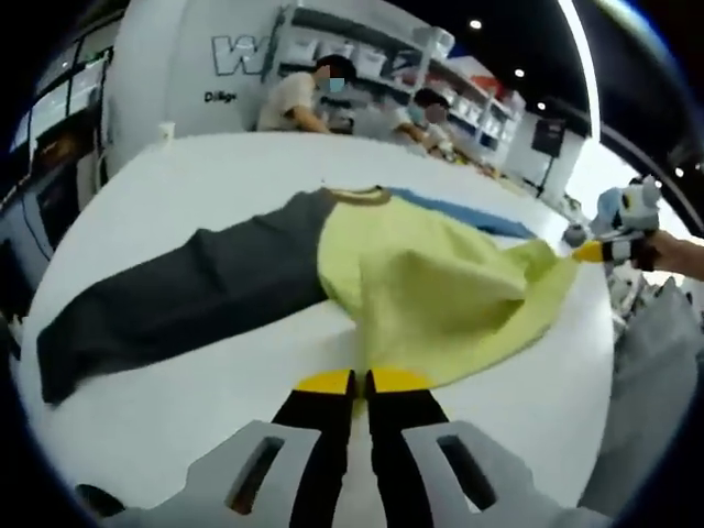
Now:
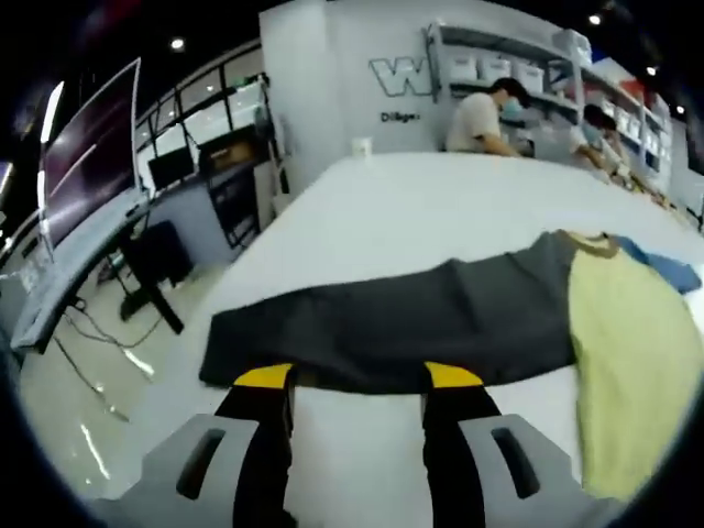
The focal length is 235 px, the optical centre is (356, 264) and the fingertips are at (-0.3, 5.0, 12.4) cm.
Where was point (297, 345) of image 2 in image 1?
[85, 340]
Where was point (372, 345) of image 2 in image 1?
[134, 324]
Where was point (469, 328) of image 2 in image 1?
[215, 290]
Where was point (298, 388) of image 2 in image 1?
[96, 376]
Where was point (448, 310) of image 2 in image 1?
[197, 278]
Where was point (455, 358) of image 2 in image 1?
[205, 318]
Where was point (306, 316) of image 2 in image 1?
[91, 311]
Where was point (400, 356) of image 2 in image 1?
[160, 328]
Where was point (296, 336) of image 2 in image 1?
[84, 332]
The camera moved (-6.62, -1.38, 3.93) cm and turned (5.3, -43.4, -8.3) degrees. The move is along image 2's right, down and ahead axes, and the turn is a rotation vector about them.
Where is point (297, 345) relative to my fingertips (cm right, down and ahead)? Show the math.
Match in image 1: (85, 340)
Lens distortion: too large to triangulate
Depth by eye ~ 17.0 cm
Right of the camera ~ -4.6 cm
Down from the camera ~ 6.3 cm
From the fingertips = (right, down, depth) - fingertips = (-4.6, 6.3, 17.0) - (-0.3, 5.0, 12.4) = (-4.3, 1.3, 4.6) cm
Would the fingertips close on that exact spot? no
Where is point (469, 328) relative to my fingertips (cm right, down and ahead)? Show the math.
Match in image 1: (215, 290)
Lens distortion: too large to triangulate
Depth by eye ~ 15.9 cm
Right of the camera ~ 8.5 cm
Down from the camera ~ 4.9 cm
From the fingertips = (right, down, depth) - fingertips = (8.5, 4.9, 15.9) - (-0.3, 5.0, 12.4) = (8.8, -0.1, 3.5) cm
Would the fingertips close on that exact spot? no
